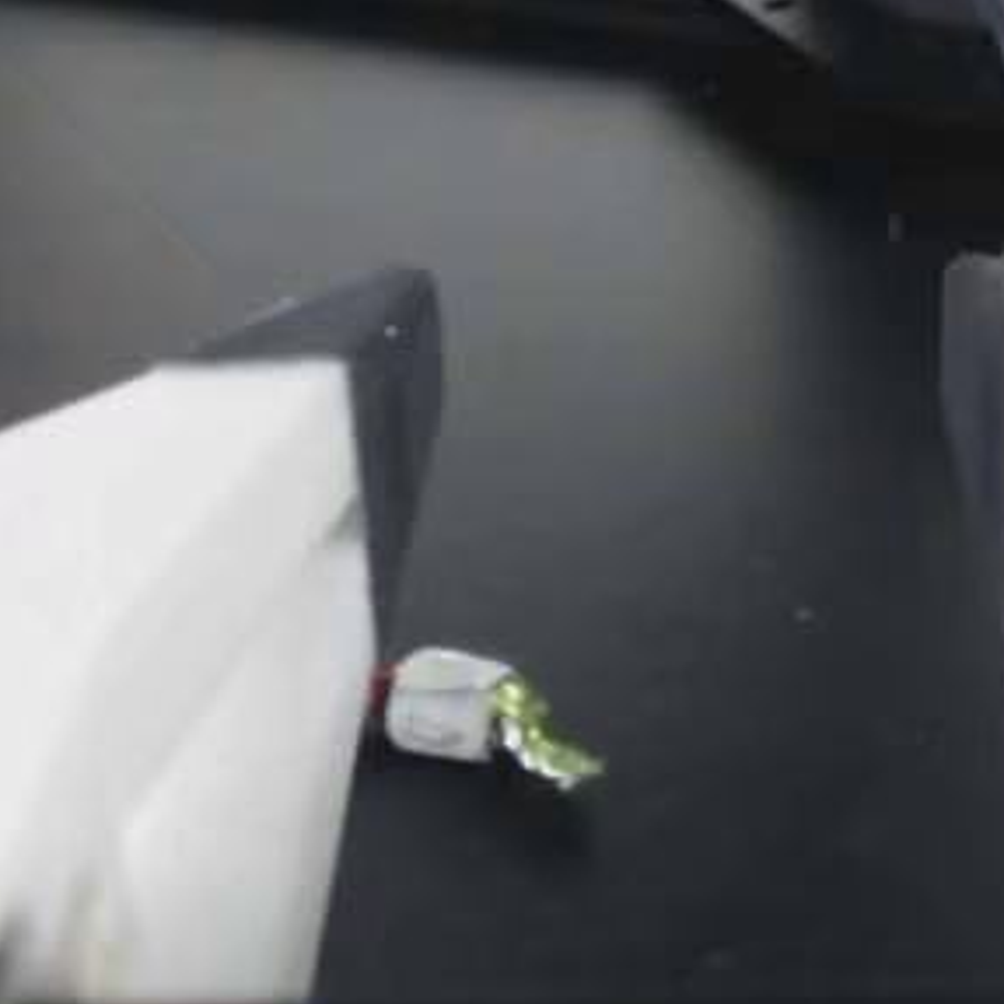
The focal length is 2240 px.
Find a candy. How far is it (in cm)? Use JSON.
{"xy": [474, 711], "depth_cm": 42.9}
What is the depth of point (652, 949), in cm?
40.6
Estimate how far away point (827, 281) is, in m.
0.577
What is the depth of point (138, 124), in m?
0.614
